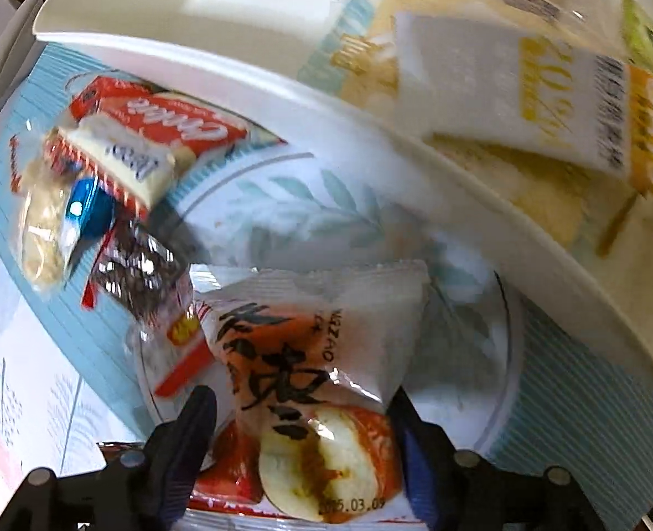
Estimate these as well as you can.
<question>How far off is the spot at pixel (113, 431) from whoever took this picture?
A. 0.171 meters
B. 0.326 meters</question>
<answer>A.</answer>
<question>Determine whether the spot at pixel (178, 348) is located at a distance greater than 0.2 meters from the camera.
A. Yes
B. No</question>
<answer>B.</answer>
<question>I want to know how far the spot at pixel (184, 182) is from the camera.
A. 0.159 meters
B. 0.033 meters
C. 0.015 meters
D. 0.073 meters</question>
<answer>A.</answer>
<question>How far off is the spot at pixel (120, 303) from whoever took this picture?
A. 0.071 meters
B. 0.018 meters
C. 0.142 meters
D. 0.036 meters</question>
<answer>C.</answer>
